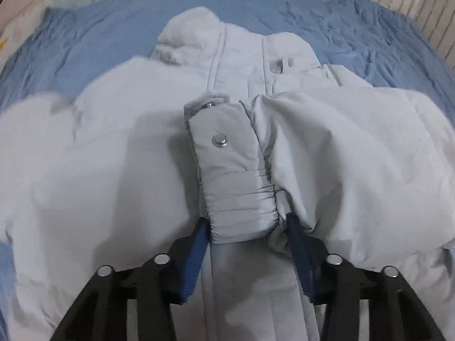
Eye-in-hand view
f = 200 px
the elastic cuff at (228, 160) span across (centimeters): 4
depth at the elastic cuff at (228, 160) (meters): 0.11
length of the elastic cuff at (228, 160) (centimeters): 8
